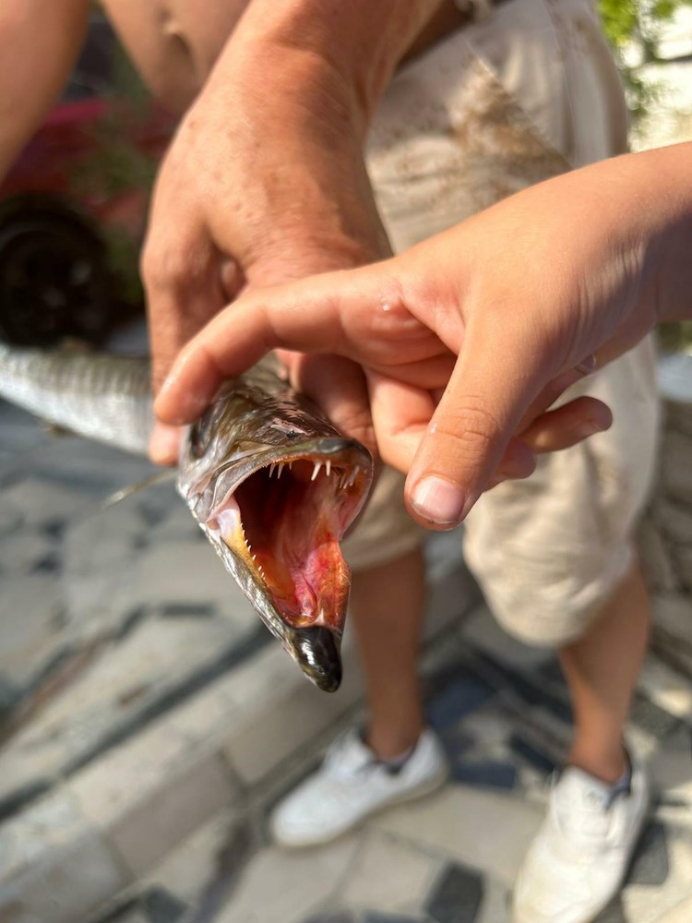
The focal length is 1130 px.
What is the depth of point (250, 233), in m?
0.887
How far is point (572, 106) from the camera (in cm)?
96.2
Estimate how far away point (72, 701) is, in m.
1.462
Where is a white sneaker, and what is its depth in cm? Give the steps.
Location: (354, 788)
Opposite edges: (269, 827), (441, 749)
Apparent size = √((441 − 269)² + (827 − 749)²) = 189 px
Physical size ≈ 22.0 cm
Depth = focal length × physical size / apparent size = 1130 × 22.0 / 189 = 131.5 cm
